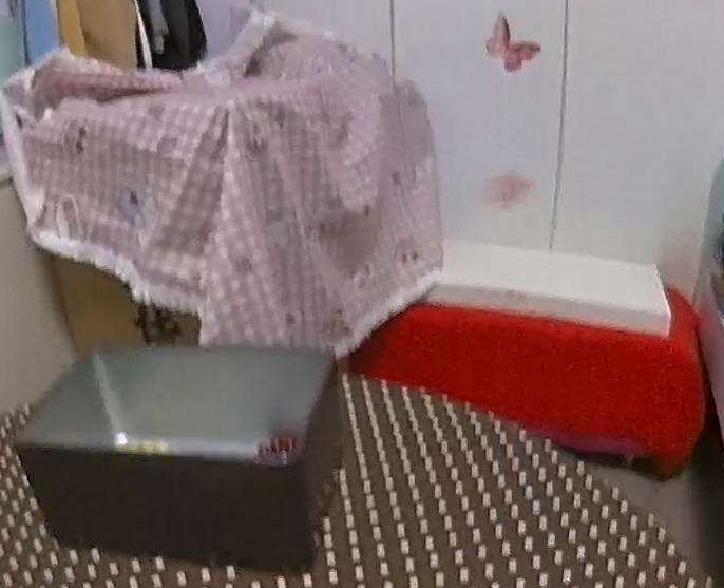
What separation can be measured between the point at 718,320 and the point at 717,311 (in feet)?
0.076

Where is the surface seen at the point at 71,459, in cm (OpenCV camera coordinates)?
(-13.2, 7.1, 26.9)

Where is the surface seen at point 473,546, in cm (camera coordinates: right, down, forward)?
(5.5, 11.8, 29.2)

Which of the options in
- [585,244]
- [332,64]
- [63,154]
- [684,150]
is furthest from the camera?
[585,244]

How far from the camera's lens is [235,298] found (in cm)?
91.3

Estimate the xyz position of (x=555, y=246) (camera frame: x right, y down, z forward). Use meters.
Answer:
(0.485, -0.135, 1.603)

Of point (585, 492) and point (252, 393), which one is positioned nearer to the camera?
point (585, 492)

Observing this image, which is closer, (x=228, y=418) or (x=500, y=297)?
(x=228, y=418)

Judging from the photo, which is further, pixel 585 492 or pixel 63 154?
pixel 63 154

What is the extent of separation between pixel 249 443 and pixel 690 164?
1.407m

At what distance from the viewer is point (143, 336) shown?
1138 mm

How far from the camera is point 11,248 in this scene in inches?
40.88

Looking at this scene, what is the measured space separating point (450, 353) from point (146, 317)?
63.6 centimetres

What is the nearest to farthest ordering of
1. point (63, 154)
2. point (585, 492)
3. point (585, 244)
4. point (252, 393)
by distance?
point (585, 492) < point (252, 393) < point (63, 154) < point (585, 244)

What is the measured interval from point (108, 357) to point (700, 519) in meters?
1.328

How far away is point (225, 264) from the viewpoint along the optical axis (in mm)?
902

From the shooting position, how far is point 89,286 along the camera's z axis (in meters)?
1.124

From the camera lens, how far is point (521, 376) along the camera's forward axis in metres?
1.359

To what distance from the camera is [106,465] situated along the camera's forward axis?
26.7 centimetres

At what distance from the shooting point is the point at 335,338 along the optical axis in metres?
1.169

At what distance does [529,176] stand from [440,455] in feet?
4.289

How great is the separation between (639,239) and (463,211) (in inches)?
17.49

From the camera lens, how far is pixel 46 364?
1.147 meters
